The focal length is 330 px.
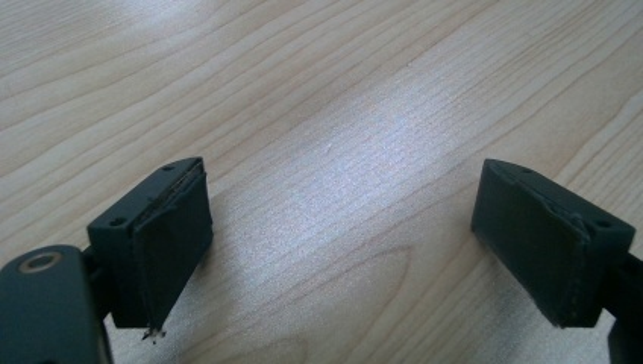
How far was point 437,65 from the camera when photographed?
0.431ft

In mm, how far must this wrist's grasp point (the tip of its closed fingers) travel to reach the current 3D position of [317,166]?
13

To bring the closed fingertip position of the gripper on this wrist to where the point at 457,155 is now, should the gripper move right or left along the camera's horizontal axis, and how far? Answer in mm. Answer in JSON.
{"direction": "right", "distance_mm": 37}

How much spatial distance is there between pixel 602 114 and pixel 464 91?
0.171 feet

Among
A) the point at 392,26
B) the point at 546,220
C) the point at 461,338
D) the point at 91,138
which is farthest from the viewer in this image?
the point at 392,26

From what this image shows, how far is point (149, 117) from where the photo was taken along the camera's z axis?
118mm

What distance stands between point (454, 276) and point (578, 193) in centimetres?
5.4

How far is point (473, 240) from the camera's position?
0.336ft

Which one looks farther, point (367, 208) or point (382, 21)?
point (382, 21)

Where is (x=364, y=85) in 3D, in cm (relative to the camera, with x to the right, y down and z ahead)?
(1.6, -3.7, 12.6)

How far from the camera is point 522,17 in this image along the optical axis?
144mm

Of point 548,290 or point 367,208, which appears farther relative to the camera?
point 367,208

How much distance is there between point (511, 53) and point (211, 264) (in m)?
0.14

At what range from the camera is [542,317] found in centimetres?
9.3

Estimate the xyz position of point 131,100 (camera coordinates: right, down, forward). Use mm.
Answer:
(-70, -30, 121)

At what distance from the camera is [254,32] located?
0.448 ft

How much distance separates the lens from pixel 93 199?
0.344ft

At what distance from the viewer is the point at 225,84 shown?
0.411 feet

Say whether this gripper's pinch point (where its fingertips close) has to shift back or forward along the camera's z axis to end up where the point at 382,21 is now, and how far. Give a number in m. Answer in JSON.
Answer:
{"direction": "forward", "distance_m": 0.029}

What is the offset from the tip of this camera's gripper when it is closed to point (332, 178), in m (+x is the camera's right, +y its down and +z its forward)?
(-0.006, -0.003, -0.002)

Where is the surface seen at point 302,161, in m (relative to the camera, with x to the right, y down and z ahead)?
(-0.007, -0.007, 0.112)

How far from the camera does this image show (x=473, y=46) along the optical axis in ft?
0.45

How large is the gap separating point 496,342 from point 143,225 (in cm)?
9.4

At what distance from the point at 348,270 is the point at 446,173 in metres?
0.05

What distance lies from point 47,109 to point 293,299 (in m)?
0.11

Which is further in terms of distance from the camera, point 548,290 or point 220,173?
point 220,173

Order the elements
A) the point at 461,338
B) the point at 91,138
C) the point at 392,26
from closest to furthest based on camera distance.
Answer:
the point at 461,338 → the point at 91,138 → the point at 392,26
